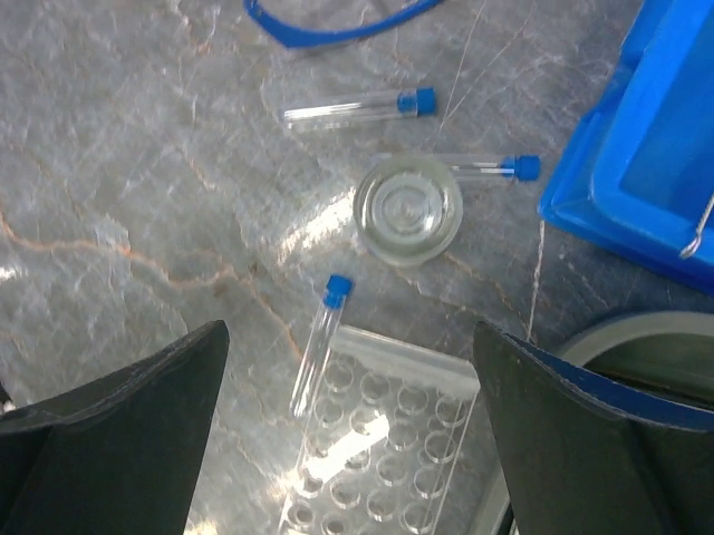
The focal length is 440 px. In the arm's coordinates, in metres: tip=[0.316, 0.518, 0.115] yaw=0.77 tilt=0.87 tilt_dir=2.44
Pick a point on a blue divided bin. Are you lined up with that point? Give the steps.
Blue divided bin: at (655, 164)
Where the gripper would land if lowered straight down: (370, 305)
Offset right in the image: about 0.145 m
Offset up in the image: about 0.072 m
Image right, in the arm's axes = (cos(yaw), sin(yaw)) = (cos(0.77), sin(0.77)) = (0.718, 0.696)
Image up, in the arm's axes = (-sin(yaw), cos(yaw)) = (-0.696, 0.718)
Move = offset right * image right + offset up * image up = 0.145 * (0.718, 0.696) + 0.072 * (-0.696, 0.718) = (0.054, 0.153) m
Goal = tip + move = (0.316, 0.518) + (0.054, 0.153) = (0.370, 0.671) m
Distance to move = sqrt(0.054^2 + 0.153^2) = 0.162 m
Lined up (within 0.02 m)? 0.162 >= 0.02, so no
